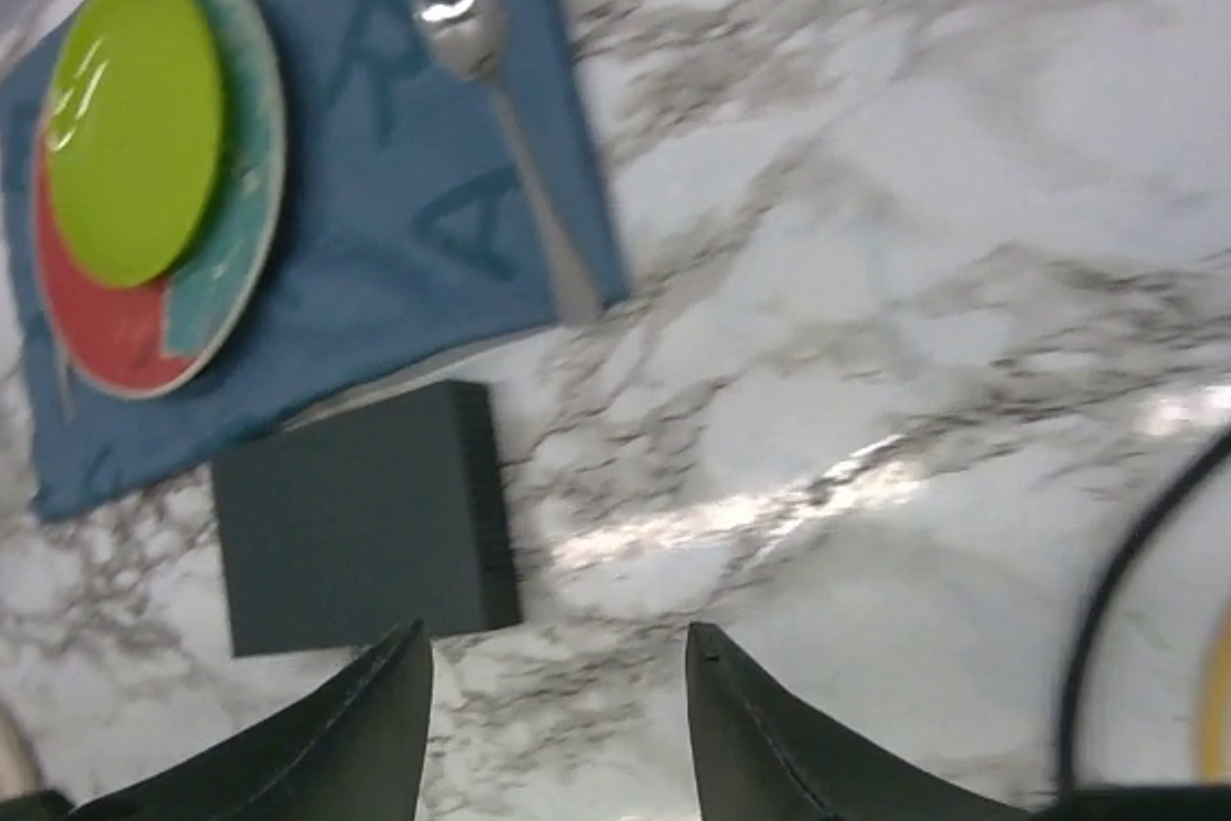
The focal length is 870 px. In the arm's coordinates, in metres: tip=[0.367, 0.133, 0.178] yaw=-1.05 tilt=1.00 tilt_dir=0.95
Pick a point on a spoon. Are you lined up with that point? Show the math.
Spoon: at (509, 103)
Where the gripper would land if lowered straight down: (844, 587)
Gap right in the picture ≈ -0.124 m
Gap up in the picture ≈ 0.186 m
Picture right, in the arm's axes = (cos(yaw), sin(yaw)) = (cos(-1.05), sin(-1.05)) = (0.498, -0.867)
Picture up, in the arm's axes = (-sin(yaw), cos(yaw)) = (0.867, 0.498)
Move = gap right · picture right + gap up · picture up = -0.124 · (0.498, -0.867) + 0.186 · (0.867, 0.498) = (0.100, 0.200) m
Target = tip + move = (0.367, 0.133) + (0.100, 0.200) = (0.467, 0.333) m
Length of the move = √(0.100² + 0.200²) = 0.224 m
Lined up (within 0.02 m)? 0.224 ≥ 0.02, so no
